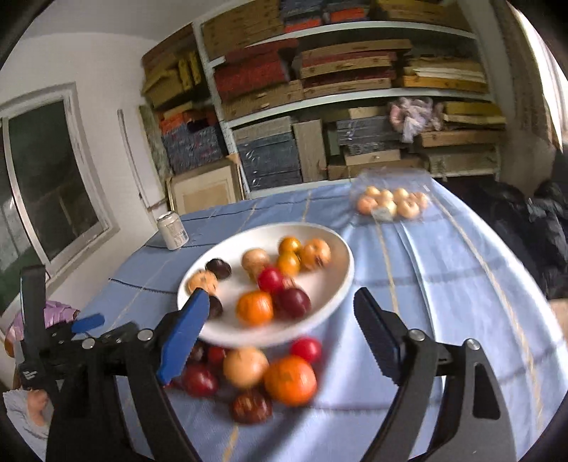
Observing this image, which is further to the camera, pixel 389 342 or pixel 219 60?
pixel 219 60

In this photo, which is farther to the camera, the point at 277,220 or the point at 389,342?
the point at 277,220

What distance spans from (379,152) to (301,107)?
1.767ft

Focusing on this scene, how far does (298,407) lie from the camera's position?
0.509ft

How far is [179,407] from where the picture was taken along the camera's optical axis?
0.165 m

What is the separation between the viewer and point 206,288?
0.979ft

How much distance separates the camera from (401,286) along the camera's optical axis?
247 mm

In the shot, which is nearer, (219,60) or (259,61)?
(259,61)

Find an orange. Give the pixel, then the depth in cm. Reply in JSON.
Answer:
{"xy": [290, 381], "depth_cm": 15.2}

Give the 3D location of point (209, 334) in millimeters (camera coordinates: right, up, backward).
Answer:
(-83, -116, -225)

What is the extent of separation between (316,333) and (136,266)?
50.1cm

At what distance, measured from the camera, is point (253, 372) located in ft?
0.565

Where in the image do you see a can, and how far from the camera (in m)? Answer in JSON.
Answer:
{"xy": [173, 230], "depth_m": 0.502}

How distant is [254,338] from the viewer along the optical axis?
0.750 ft

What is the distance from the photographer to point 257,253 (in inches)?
12.82

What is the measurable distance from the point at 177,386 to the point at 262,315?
14.3cm

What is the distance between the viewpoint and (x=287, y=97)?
1.114 m

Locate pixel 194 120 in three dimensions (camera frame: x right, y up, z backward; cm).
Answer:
(-69.3, 91.0, -148.6)

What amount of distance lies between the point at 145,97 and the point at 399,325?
2071 mm
